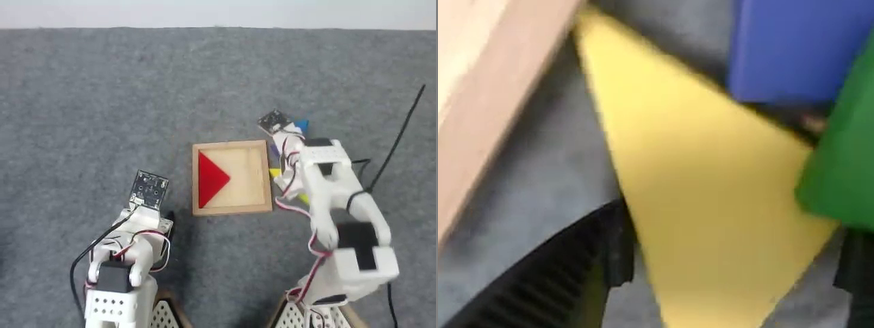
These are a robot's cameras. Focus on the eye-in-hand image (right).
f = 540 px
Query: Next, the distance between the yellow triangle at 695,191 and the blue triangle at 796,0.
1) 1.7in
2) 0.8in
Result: 1
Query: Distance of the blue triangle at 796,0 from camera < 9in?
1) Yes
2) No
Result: 1
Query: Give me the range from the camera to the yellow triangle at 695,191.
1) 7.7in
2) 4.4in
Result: 2
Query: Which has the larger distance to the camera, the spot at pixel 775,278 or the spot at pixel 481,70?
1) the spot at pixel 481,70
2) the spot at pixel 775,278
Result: 2
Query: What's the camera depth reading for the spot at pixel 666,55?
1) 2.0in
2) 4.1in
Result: 2
